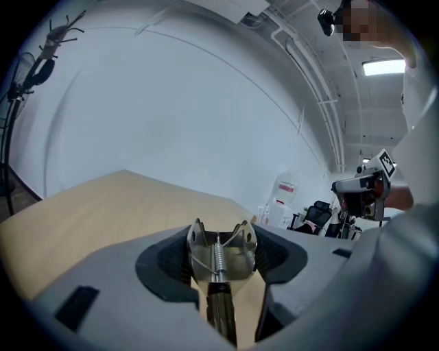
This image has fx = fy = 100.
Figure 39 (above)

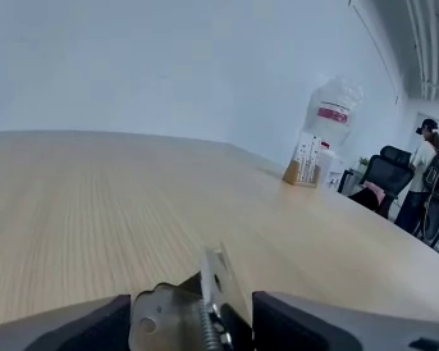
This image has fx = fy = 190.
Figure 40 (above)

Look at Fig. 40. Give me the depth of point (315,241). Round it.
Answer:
25 cm
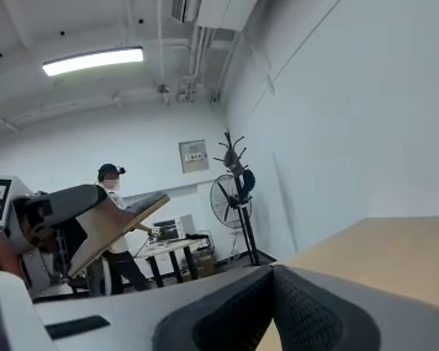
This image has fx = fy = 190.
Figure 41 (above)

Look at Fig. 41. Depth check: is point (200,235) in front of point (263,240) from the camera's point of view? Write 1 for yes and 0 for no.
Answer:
1
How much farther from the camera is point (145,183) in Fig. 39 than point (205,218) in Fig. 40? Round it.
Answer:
34 cm
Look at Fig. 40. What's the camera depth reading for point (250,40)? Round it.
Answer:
87 cm
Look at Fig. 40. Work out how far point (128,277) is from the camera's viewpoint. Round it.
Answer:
12 cm
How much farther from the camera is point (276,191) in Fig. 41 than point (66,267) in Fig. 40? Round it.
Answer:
194 cm
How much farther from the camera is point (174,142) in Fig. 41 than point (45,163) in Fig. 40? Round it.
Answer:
314 cm
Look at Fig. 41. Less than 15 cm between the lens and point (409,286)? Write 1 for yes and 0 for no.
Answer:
0
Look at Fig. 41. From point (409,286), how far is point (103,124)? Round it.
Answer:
420 cm
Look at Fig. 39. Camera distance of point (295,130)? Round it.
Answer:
147 cm
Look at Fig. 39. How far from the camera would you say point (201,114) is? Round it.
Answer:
81 cm
